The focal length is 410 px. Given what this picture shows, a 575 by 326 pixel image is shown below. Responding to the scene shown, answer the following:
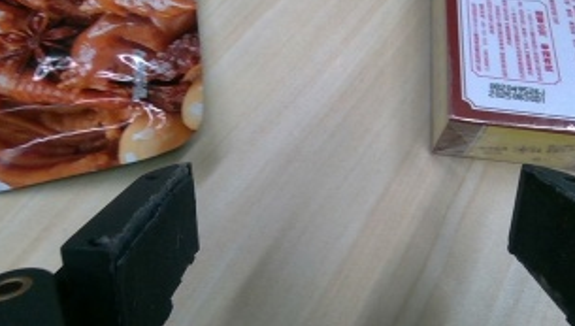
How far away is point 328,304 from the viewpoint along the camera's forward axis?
12.2cm

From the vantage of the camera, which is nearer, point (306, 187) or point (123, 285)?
point (123, 285)

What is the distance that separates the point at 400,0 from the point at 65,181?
0.152 m

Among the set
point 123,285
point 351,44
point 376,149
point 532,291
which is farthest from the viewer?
point 351,44

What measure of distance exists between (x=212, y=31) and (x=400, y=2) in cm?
8.3

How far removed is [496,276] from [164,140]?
0.115 metres

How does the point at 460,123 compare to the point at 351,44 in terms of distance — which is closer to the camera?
the point at 460,123

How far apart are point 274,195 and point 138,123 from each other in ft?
0.170

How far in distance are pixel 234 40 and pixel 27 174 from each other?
0.293 feet

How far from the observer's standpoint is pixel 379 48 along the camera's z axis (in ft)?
0.545

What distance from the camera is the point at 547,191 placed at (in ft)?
0.261

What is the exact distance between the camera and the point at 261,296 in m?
0.125

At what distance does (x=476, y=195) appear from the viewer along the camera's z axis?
135 mm

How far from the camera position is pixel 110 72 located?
0.495ft

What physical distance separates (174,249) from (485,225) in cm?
9.9

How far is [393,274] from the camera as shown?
125mm

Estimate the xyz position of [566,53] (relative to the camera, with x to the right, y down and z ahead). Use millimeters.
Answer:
(93, -37, 129)

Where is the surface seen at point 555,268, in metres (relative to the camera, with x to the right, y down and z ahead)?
(0.054, 0.021, 0.078)

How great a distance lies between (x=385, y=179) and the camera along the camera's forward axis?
13.9 centimetres

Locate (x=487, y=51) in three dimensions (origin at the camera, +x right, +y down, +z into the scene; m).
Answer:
(0.067, -0.037, 0.131)

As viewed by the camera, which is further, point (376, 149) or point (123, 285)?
point (376, 149)

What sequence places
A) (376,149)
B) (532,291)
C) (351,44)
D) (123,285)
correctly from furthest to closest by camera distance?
1. (351,44)
2. (376,149)
3. (532,291)
4. (123,285)

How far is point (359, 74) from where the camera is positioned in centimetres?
16.1
